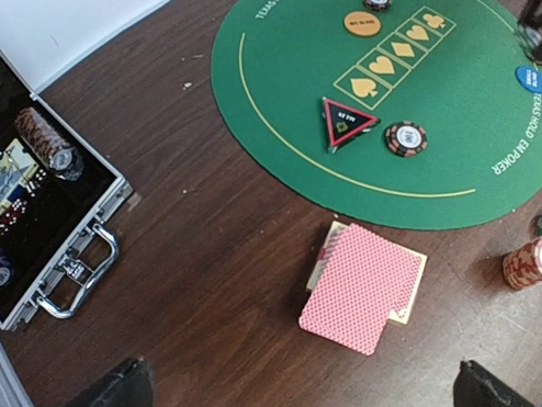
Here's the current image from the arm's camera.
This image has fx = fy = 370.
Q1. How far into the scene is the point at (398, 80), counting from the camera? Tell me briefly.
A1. I'd say 15.9 in.

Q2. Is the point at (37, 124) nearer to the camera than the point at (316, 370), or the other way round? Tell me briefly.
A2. The point at (316, 370) is in front.

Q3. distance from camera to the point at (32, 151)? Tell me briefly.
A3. I'd estimate 14.8 in.

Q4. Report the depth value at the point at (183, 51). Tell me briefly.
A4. Close to 17.7 in.

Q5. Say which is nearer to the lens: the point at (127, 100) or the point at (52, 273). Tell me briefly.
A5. The nearer one is the point at (52, 273).

